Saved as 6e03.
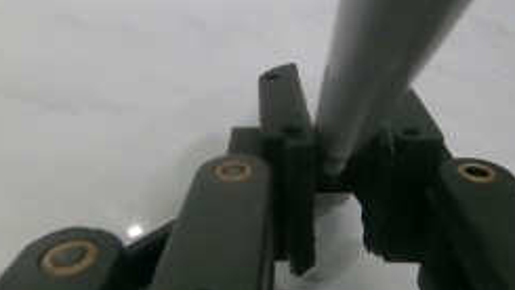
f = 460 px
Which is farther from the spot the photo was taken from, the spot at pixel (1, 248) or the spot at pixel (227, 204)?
The spot at pixel (1, 248).
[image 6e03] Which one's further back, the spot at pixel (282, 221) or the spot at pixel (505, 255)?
The spot at pixel (282, 221).
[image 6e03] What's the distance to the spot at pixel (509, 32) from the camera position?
181 mm.
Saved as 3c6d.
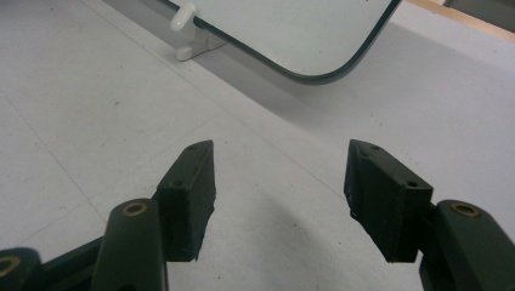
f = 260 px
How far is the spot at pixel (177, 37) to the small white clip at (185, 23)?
44 mm.
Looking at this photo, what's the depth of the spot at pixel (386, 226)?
75 mm.
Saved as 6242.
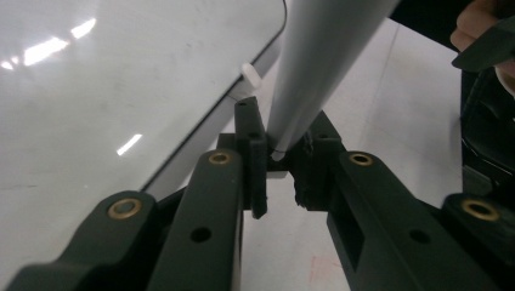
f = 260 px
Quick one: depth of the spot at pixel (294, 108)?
62 mm.
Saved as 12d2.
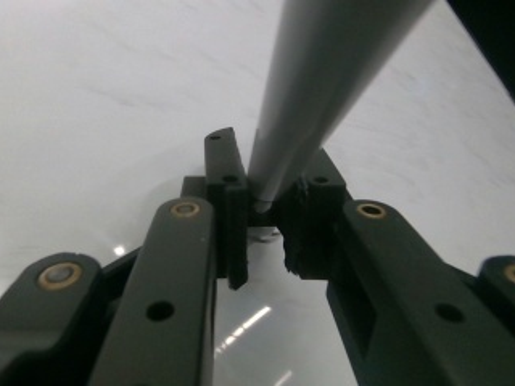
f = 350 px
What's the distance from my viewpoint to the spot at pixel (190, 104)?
126 mm.
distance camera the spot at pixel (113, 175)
104 mm.
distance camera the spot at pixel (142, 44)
125 mm.
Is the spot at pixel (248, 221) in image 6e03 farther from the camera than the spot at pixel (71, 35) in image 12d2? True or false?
False.
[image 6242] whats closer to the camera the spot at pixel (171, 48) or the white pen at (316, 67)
The white pen at (316, 67).
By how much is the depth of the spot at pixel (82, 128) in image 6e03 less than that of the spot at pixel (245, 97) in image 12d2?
36 mm.
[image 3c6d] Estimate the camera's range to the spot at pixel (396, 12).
298 mm.
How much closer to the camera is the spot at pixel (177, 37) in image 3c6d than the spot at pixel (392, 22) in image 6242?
189 mm.
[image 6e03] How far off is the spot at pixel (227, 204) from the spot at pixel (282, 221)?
21 mm.
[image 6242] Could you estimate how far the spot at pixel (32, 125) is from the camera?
108 mm.
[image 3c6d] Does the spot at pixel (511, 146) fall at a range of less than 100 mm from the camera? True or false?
False.
